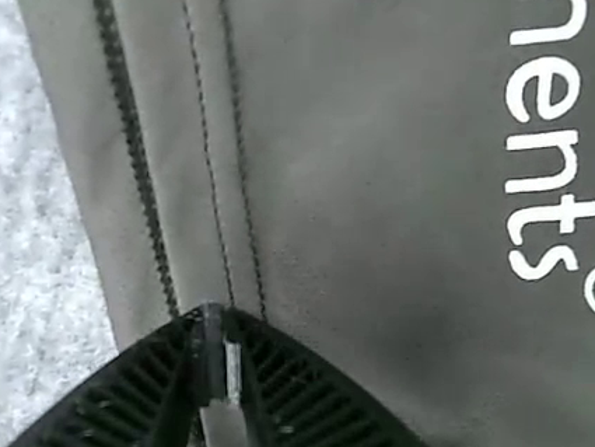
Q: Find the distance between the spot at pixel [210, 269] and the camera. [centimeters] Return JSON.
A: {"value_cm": 13}
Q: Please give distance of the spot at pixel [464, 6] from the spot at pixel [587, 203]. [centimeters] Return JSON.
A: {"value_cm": 4}
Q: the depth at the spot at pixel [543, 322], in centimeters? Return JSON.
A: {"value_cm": 13}
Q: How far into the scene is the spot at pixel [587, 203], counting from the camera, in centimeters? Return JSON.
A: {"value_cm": 13}
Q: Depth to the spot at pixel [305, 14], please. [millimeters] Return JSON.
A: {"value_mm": 114}
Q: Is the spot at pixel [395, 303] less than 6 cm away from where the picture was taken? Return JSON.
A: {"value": false}
